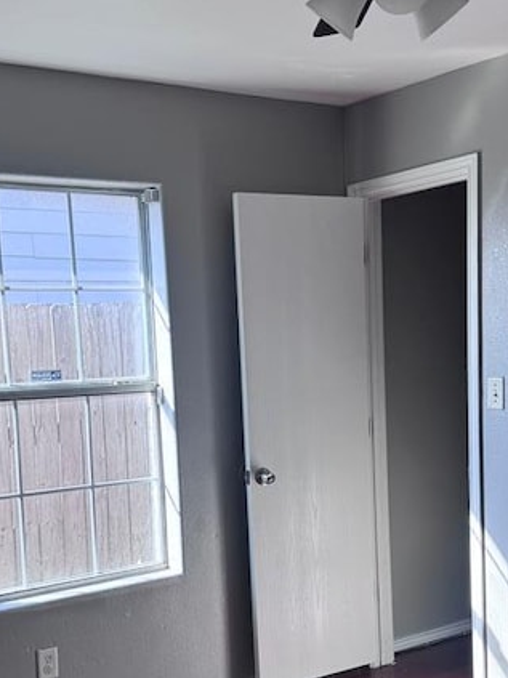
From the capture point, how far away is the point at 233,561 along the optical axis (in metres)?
3.76

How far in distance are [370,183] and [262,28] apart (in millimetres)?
1163

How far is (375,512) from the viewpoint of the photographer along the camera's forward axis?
4056 millimetres

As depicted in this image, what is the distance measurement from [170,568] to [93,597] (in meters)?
0.37

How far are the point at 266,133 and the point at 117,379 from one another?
1.20 metres

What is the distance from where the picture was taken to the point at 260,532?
12.2ft

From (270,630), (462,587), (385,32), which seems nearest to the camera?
(385,32)

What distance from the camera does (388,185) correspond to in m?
3.97

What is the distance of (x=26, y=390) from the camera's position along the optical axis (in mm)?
3333

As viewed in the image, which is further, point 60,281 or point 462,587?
point 462,587

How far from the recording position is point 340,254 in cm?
397

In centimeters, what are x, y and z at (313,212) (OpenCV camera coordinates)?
(24, -51, 390)

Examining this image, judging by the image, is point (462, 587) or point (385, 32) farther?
point (462, 587)

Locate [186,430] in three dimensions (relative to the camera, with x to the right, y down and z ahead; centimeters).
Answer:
(-27, 36, 367)

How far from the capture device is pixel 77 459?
3449 mm

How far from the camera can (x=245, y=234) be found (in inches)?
147

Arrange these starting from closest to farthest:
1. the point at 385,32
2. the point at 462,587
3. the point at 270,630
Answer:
the point at 385,32
the point at 270,630
the point at 462,587

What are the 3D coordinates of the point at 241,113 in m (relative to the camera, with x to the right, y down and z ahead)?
(-0.05, -0.90, 3.88)

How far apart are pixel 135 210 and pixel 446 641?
2487 mm

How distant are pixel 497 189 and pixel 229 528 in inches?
65.5

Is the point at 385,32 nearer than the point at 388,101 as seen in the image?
Yes

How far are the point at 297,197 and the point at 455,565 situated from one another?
1965mm

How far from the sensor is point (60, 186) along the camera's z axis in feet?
11.4
